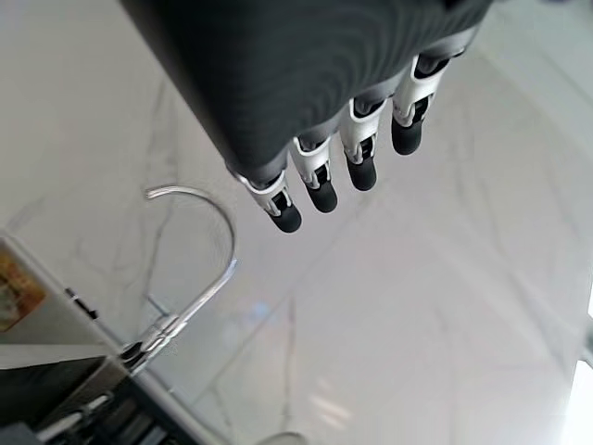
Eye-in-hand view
> Which has the lower depth value, the point at [212, 114] or the point at [259, 198]?
Should be the point at [212, 114].
> How far away does the point at [427, 33] sit from the point where this was shot? Roughly is fine.
The point at [427, 33] sits about 66mm away.
> is the camera less than 270mm away from the point at [349, 105]
Yes.
> how far apart the point at [212, 114] and the point at [401, 100]
Roughly is fine.
Roughly 117mm.
> What distance separates the point at [430, 64] from the camera? Roughly is fine.
That's 118mm.
